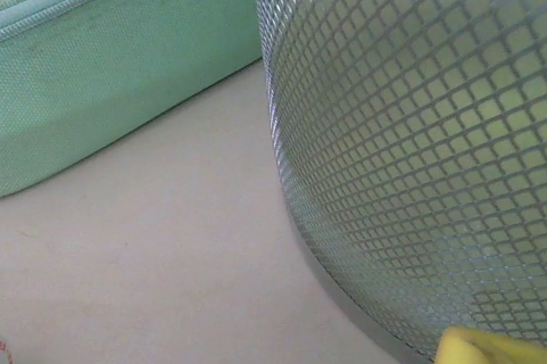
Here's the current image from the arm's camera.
Measured from the fingertips, the green case at pixel (x=42, y=85) is 14.4cm away.
